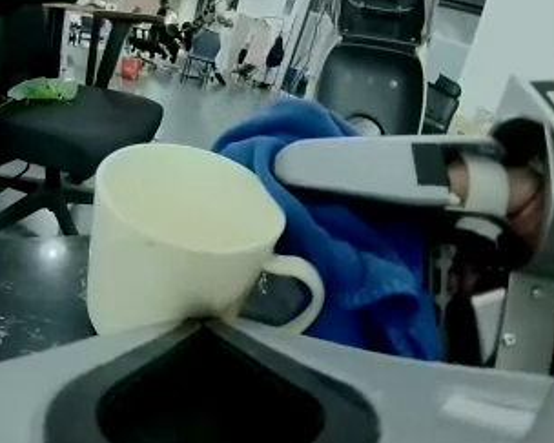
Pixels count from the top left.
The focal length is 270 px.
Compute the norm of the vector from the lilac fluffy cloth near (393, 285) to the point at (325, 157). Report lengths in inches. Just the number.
not in the image
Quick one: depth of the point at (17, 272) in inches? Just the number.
4.7
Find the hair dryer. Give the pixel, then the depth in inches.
not visible
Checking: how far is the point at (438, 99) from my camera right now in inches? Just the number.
106.6
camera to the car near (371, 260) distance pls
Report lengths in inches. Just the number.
not visible
